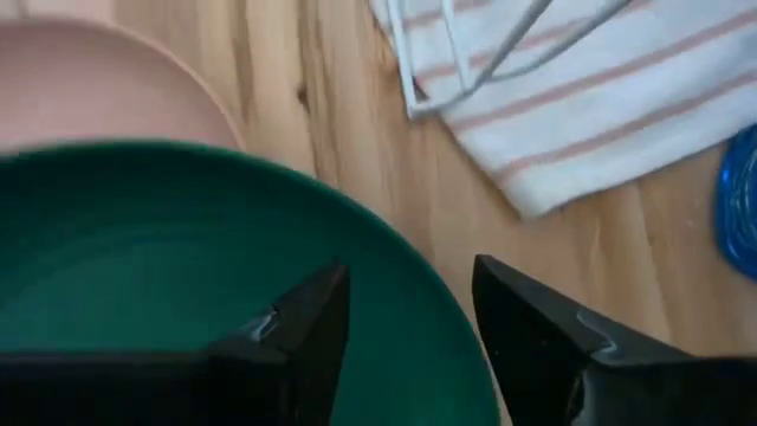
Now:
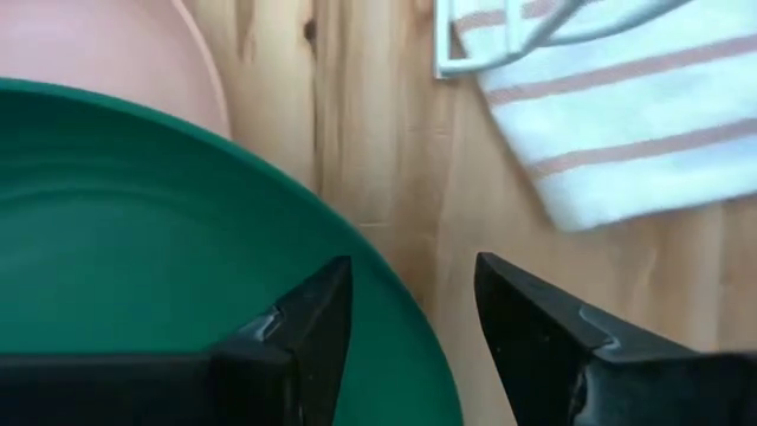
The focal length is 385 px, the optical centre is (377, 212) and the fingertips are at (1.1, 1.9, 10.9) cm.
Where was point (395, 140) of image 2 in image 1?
[383, 171]
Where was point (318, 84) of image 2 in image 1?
[315, 134]
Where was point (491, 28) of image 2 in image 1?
[446, 77]
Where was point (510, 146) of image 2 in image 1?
[475, 161]
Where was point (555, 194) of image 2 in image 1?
[516, 190]
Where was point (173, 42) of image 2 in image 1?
[184, 99]
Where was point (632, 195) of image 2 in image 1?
[572, 183]
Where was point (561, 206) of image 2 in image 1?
[522, 198]
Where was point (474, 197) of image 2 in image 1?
[453, 206]
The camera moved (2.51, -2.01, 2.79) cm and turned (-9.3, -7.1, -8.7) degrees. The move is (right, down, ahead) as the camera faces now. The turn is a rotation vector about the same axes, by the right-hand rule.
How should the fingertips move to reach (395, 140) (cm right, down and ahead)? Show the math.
Match in image 1: (383, 171)
Lens distortion: small
With the camera's turn undone = (383, 171) rotated by (9.3, 7.1, 8.7) degrees = (443, 111)
Shift in x = 443 - 395 = 48 px
Pixels from centre = 443 - 377 = 66 px
Depth = (focal length * move right - pixels from centre * move ahead) / shift = (385 * 2.51 - 66 * 2.79) / 48 = (966.35 - 184.14) / 48 = 782.21 / 48 = 16.3 cm
Right of the camera = (x - centre x) * depth / focal length = (395 - 377) * 16.3 / 385 = 0.8 cm
Down from the camera = (y - centre y) * depth / focal length = (140 - 212) * 16.3 / 385 = -3.0 cm
Offset = (right, down, depth) - fingertips = (0.8, -3.0, 16.3) - (1.1, 1.9, 10.9) = (-0.3, -4.9, 5.4) cm
Between the fingers? no
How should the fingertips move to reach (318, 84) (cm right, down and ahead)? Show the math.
Match in image 1: (315, 134)
Lens distortion: small
With the camera's turn undone = (315, 134) rotated by (9.3, 7.1, 8.7) degrees = (379, 62)
Shift in x = 379 - 318 = 61 px
Pixels from centre = 379 - 377 = 2 px
Depth = (focal length * move right - pixels from centre * move ahead) / shift = (385 * 2.51 - 2 * 2.79) / 61 = (966.35 - 5.58) / 61 = 960.77 / 61 = 15.8 cm
Right of the camera = (x - centre x) * depth / focal length = (318 - 377) * 15.8 / 385 = -2.4 cm
Down from the camera = (y - centre y) * depth / focal length = (84 - 212) * 15.8 / 385 = -5.3 cm
Offset = (right, down, depth) - fingertips = (-2.4, -5.3, 15.8) - (1.1, 1.9, 10.9) = (-3.5, -7.2, 4.9) cm
Between the fingers? no
